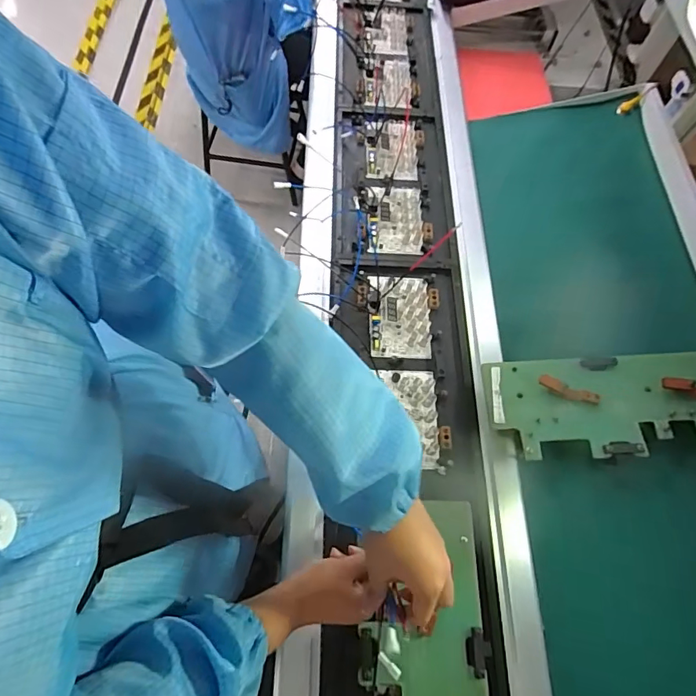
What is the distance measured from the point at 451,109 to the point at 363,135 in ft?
0.811

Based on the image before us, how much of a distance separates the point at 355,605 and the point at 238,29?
1310mm

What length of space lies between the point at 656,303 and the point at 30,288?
81.8 cm

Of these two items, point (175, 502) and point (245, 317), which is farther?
point (175, 502)

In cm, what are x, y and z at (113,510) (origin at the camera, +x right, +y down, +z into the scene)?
(-13.2, 9.1, 25.6)

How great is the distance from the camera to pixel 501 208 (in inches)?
33.60

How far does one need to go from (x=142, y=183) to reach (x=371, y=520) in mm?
279

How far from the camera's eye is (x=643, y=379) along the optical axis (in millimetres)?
587

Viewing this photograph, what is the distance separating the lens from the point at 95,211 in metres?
0.201

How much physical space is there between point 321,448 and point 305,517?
276 millimetres

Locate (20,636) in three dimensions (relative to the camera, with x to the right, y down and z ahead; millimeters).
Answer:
(-137, 121, 190)

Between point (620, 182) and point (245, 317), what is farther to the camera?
point (620, 182)

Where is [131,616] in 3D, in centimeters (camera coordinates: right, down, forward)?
(-16.8, 20.9, 35.4)

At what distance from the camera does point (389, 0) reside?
100.3 cm

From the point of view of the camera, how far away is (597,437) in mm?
563

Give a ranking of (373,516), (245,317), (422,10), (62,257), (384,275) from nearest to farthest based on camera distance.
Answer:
(62,257) → (245,317) → (373,516) → (384,275) → (422,10)

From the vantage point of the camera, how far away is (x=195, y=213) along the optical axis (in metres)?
0.248

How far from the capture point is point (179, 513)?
38.0cm

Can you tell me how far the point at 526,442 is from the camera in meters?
0.571

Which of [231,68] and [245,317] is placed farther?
[231,68]

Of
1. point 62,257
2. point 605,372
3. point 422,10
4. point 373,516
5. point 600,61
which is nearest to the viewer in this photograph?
point 62,257

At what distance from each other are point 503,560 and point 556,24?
49.69 inches

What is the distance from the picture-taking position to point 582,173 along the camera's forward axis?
0.776 meters
